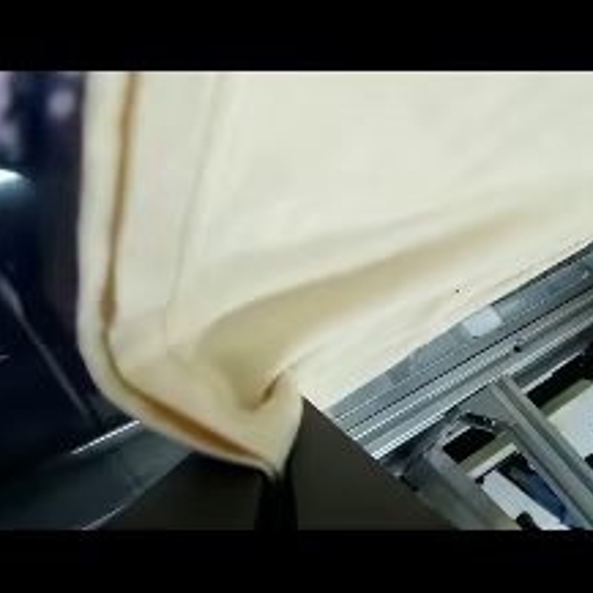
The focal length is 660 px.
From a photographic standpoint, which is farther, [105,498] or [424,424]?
[424,424]

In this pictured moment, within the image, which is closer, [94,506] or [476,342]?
[94,506]

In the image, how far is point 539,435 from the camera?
1.327 ft

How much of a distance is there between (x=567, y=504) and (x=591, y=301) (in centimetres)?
17.0

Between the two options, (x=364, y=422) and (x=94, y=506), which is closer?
(x=94, y=506)

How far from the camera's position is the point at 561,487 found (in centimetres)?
39.4

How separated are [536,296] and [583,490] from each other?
0.12m

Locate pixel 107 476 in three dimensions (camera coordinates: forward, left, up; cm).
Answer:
(23.9, 7.0, -6.7)

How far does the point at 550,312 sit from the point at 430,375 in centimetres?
12.1

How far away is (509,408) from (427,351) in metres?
0.09

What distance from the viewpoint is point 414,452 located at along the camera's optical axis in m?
0.51

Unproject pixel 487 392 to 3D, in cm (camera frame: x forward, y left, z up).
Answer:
(42.4, -12.3, -6.2)

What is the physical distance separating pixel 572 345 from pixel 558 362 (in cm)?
2.0

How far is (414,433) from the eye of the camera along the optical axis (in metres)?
0.40

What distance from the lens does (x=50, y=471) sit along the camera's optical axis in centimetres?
20.9

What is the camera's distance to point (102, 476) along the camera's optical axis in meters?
0.24

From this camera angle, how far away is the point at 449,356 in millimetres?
418

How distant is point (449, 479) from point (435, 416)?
111 millimetres

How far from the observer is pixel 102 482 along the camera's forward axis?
0.24 meters

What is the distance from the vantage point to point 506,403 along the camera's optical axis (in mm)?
419

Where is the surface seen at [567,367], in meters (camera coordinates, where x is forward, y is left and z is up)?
(0.661, -0.269, -0.071)
